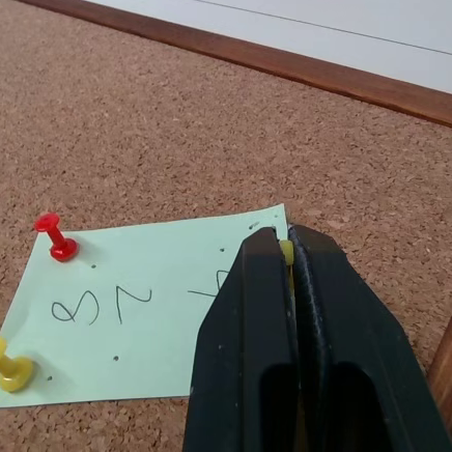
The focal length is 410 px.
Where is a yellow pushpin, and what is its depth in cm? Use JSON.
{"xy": [15, 369], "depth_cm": 9.1}
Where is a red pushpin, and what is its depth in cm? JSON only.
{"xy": [63, 250], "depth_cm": 11.5}
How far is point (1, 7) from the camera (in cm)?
26.4
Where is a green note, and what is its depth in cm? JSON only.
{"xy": [107, 321], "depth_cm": 10.2}
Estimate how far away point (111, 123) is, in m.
0.161
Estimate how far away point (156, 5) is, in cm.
28.1
